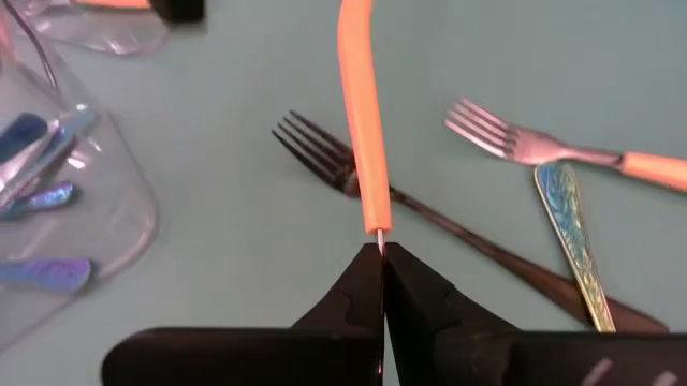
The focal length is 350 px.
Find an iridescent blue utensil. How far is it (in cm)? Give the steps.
Location: (54, 275)
Opposite edges: (46, 258), (46, 290)
Span in pixels = 290 − 258 = 32 px
Actual span ≈ 1.8 cm
Distance = focal length × actual span / span in pixels = 350 × 1.8 / 32 = 19.7 cm
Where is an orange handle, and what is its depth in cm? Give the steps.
Location: (659, 169)
Opposite edges: (652, 181), (659, 155)
Span in pixels = √((659 − 652)² + (181 − 155)²) = 27 px
Actual span ≈ 1.3 cm
Distance = focal length × actual span / span in pixels = 350 × 1.3 / 27 = 16.9 cm
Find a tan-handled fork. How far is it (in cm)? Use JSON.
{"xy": [519, 144], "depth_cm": 19.2}
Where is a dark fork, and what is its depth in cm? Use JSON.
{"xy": [325, 154], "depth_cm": 20.2}
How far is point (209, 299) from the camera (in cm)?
17.5
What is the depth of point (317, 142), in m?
0.207
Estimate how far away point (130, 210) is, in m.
0.208
